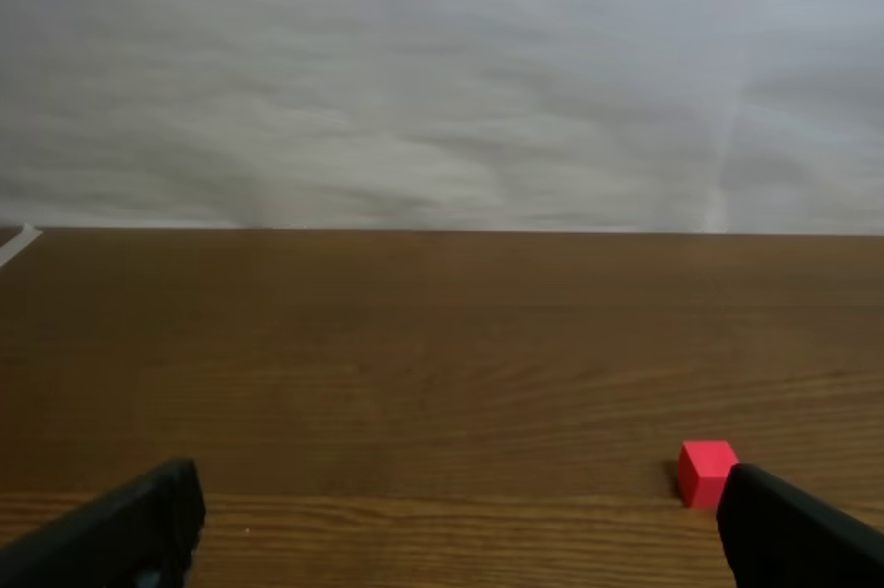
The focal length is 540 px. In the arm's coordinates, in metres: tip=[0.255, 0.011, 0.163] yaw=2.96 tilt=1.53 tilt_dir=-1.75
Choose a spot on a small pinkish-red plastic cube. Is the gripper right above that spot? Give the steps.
Small pinkish-red plastic cube: pixel (707, 459)
Where the gripper would land: below the picture
Offset right in the picture ≈ 0.132 m
Offset up in the picture ≈ 0.161 m
Picture right, in the arm's axes = (cos(yaw), sin(yaw)) = (cos(2.96), sin(2.96)) = (-0.984, 0.181)
Picture up, in the arm's axes = (-sin(yaw), cos(yaw)) = (-0.181, -0.984)
Move = offset right × picture right + offset up × picture up = 0.132 × (-0.984, 0.181) + 0.161 × (-0.181, -0.984) = (-0.159, -0.135) m
Target = tip + move = (0.255, 0.011) + (-0.159, -0.135) = (0.096, -0.124) m
Length of the move = √((-0.159)² + (-0.135)²) = 0.209 m
Lined up (within 0.02 m)? 0.209 ≥ 0.02, so no
